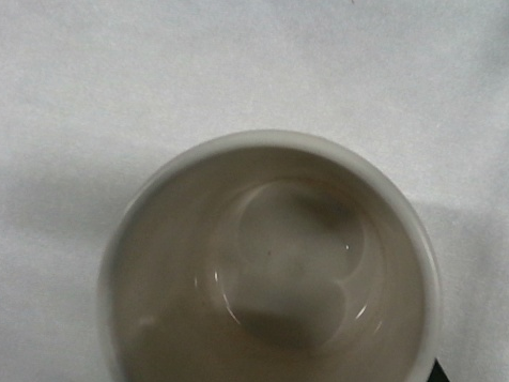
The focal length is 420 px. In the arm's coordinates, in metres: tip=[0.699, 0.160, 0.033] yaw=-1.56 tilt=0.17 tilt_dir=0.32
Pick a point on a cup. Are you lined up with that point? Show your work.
Cup: pixel (270, 300)
Spot straight below the gripper: (295, 339)
Gap right in the picture ≈ -0.012 m
Gap up in the picture ≈ 0.018 m
Picture right, in the arm's axes = (cos(yaw), sin(yaw)) = (cos(-1.56), sin(-1.56)) = (0.011, -1.000)
Picture up, in the arm's axes = (-sin(yaw), cos(yaw)) = (1.000, 0.011)
Move = gap right * picture right + gap up * picture up = -0.012 * (0.011, -1.000) + 0.018 * (1.000, 0.011) = (0.018, 0.012) m
New position = tip + move = (0.699, 0.160) + (0.018, 0.012) = (0.717, 0.172) m
Length of the move = sqrt(0.018^2 + 0.012^2) = 0.022 m
Lined up (within 0.02 m)? 0.022 >= 0.02, so no
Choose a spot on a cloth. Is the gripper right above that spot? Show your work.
Cloth: pixel (432, 60)
Spot straight below the gripper: (295, 339)
Gap right in the picture ≈ 0.065 m
Gap up in the picture ≈ 0.128 m
Picture right, in the arm's axes = (cos(yaw), sin(yaw)) = (cos(-1.56), sin(-1.56)) = (0.011, -1.000)
Picture up, in the arm's axes = (-sin(yaw), cos(yaw)) = (1.000, 0.011)
Move = gap right * picture right + gap up * picture up = 0.065 * (0.011, -1.000) + 0.128 * (1.000, 0.011) = (0.129, -0.064) m
New position = tip + move = (0.699, 0.160) + (0.129, -0.064) = (0.828, 0.096) m
Length of the move = sqrt(0.129^2 + (-0.064)^2) = 0.144 m
Lined up (within 0.02 m)? 0.144 >= 0.02, so no
